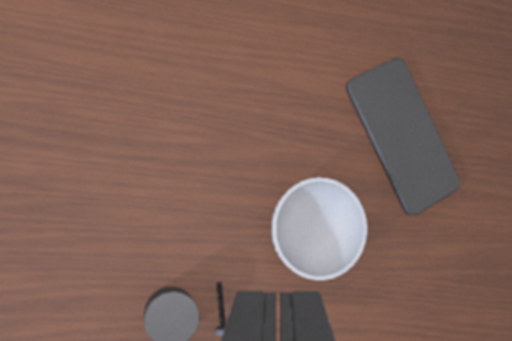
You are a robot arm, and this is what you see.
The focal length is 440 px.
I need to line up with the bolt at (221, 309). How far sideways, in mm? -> Roughly 50 millimeters left.
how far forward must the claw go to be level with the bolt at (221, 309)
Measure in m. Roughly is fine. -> About 0.24 meters.
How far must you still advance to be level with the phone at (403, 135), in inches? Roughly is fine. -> 14 inches or so.
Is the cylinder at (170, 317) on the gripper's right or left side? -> I'd say left.
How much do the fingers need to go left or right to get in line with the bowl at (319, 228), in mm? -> Best guess: 41 millimeters right.
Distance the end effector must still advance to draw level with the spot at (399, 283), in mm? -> The spot at (399, 283): 308 millimeters.
